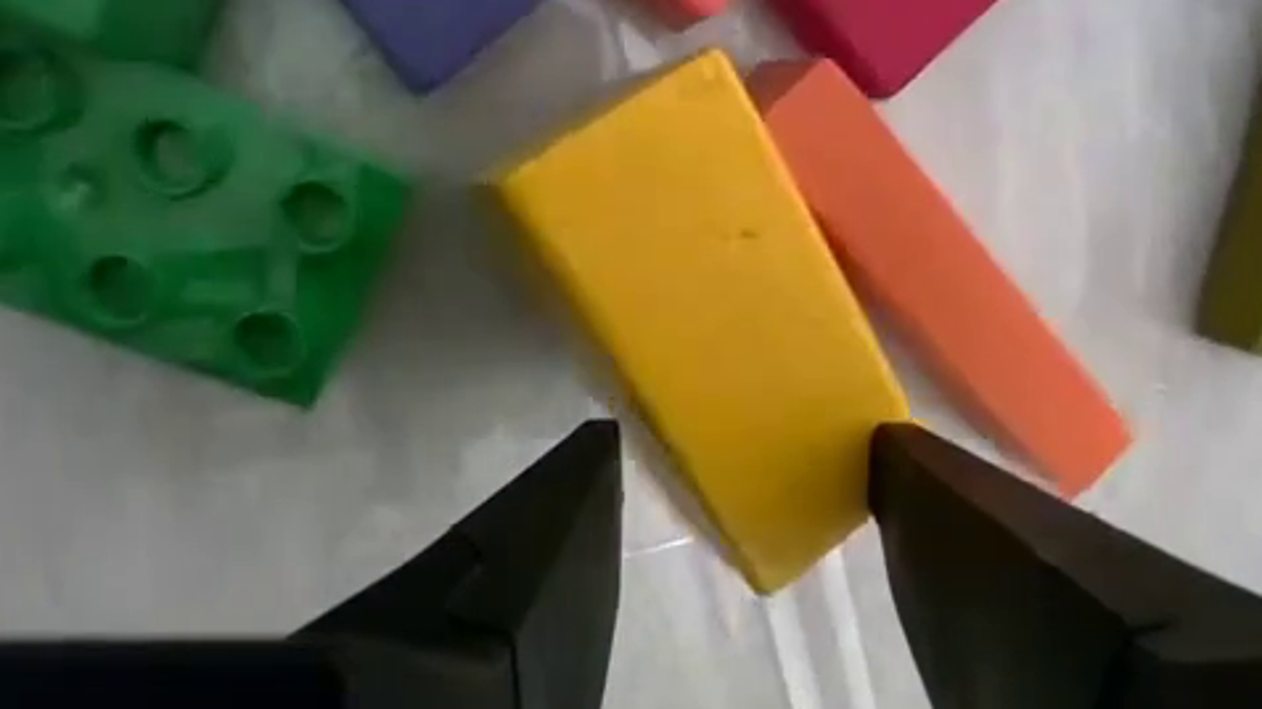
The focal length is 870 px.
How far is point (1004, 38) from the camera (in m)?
0.127
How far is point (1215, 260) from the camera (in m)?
0.141
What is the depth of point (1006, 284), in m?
0.118
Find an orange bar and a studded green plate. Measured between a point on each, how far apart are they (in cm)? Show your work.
Orange bar: pixel (948, 337), depth ≈ 11.8 cm
Studded green plate: pixel (78, 205), depth ≈ 9.0 cm
Offset across the image ≈ 10.2 cm
Depth offset = 11.8 - 9.0 = 2.8 cm
Distance = √(offset across the image² + depth offset²) = √(10.2² + 2.8²) = 10.6 cm
